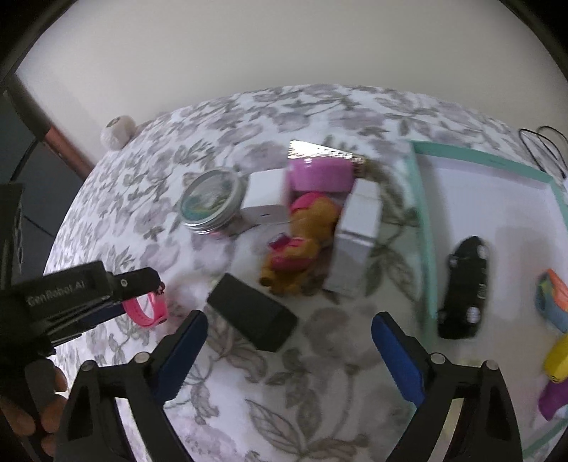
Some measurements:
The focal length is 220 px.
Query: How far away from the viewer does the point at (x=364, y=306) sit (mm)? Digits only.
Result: 145
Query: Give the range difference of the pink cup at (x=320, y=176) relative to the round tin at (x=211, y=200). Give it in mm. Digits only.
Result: -28
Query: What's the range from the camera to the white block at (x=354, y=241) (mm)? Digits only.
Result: 112
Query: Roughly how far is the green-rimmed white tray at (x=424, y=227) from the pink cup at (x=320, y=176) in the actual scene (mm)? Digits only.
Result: 85
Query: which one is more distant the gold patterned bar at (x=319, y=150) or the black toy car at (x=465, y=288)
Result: gold patterned bar
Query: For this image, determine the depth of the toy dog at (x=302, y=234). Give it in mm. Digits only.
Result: 150
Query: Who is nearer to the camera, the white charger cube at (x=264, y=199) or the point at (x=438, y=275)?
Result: point at (x=438, y=275)
